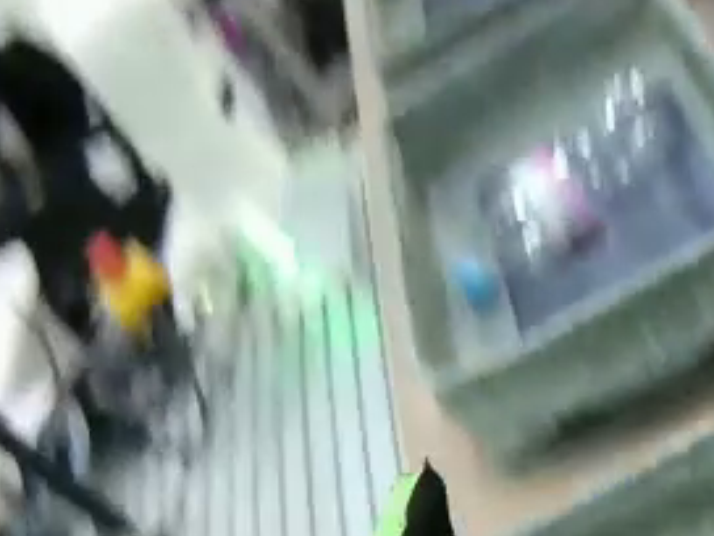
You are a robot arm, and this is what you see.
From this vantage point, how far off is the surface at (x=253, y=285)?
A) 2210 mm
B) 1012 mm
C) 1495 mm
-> B) 1012 mm
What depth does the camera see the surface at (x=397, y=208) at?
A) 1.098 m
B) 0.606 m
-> B) 0.606 m
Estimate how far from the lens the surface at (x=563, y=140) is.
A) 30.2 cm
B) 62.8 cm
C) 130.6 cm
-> B) 62.8 cm
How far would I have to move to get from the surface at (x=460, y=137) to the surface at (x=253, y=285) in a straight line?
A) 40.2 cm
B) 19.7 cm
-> A) 40.2 cm
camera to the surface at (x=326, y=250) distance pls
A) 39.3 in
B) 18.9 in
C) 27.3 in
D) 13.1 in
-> A) 39.3 in
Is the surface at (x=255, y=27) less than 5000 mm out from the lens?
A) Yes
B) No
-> A) Yes
